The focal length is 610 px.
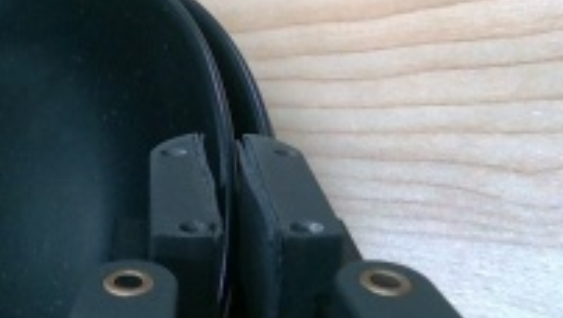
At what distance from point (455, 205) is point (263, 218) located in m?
0.078

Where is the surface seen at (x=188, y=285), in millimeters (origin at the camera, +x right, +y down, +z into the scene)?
(-12, 16, 77)

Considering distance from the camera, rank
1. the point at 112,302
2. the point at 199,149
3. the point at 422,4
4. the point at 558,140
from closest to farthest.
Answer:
the point at 112,302, the point at 199,149, the point at 558,140, the point at 422,4

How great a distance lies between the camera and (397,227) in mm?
149

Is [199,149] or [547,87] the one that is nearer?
[199,149]

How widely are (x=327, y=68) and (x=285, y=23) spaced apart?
0.080ft

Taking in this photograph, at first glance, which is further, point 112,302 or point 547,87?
point 547,87

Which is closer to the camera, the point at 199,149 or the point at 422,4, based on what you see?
the point at 199,149

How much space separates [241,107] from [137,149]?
42 mm

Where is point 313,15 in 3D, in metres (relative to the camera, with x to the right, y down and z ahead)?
(0.009, -0.044, 0.190)

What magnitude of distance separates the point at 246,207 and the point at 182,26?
59 millimetres

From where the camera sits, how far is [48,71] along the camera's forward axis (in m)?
0.176

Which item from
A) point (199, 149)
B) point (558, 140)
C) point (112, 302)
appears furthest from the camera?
point (558, 140)

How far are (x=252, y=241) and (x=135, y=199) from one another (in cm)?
6.9

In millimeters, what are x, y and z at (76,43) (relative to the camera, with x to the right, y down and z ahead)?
(-60, -34, 171)

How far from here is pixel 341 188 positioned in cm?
15.9

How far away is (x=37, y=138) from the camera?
171 mm

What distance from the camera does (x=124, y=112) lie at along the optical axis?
0.524 feet

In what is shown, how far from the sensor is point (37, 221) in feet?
0.529

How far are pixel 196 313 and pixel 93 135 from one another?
0.323ft

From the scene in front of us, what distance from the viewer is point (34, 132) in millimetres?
172

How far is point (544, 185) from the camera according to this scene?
14.4cm

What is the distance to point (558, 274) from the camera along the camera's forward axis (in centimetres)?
13.4
